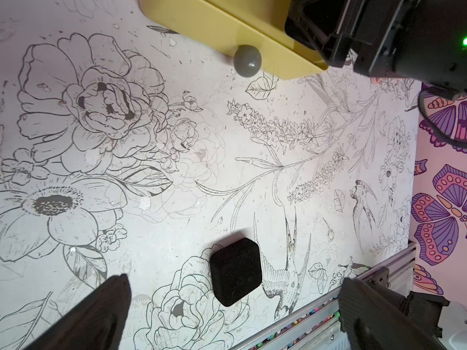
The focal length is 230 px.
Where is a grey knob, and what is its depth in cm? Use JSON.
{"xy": [248, 60], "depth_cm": 21.4}
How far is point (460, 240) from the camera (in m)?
0.59
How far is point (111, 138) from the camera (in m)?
0.19
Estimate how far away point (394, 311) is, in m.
0.07
